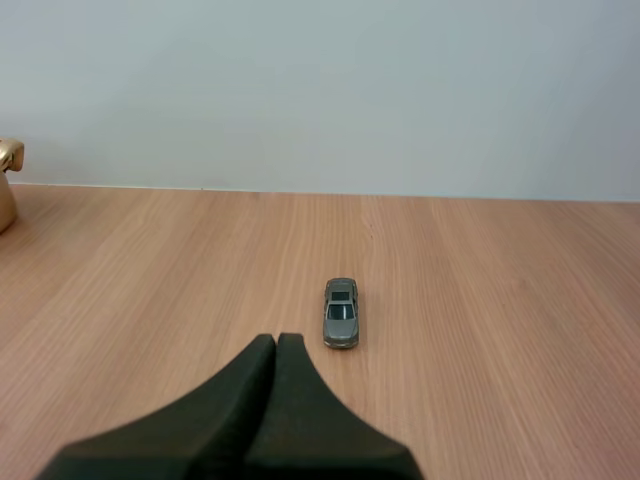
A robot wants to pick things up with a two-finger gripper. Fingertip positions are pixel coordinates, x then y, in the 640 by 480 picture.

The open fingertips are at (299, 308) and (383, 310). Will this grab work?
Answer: Yes

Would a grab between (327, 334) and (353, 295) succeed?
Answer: No

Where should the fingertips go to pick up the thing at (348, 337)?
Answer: [[311, 315], [371, 317]]

